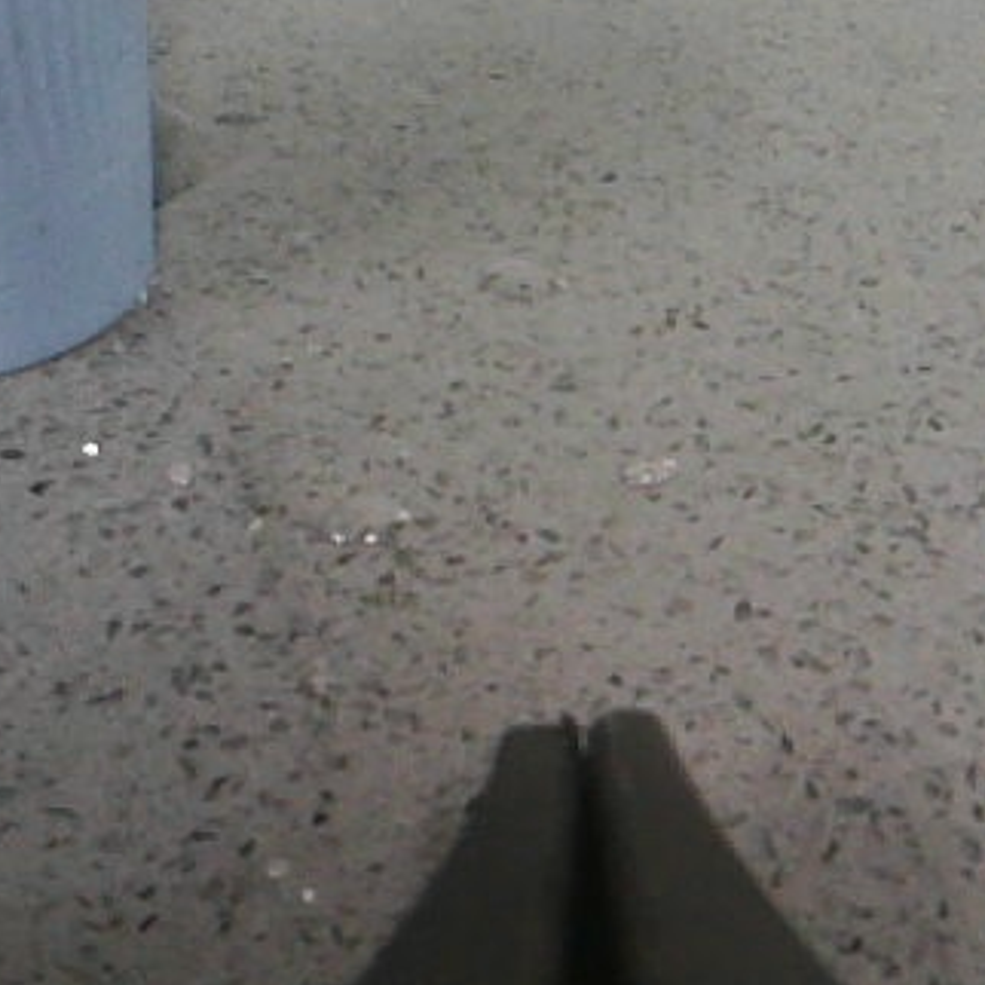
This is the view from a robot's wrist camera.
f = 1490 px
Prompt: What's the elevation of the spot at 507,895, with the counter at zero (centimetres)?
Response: It's 6 cm up.

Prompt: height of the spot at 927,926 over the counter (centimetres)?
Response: It's 0 cm up.

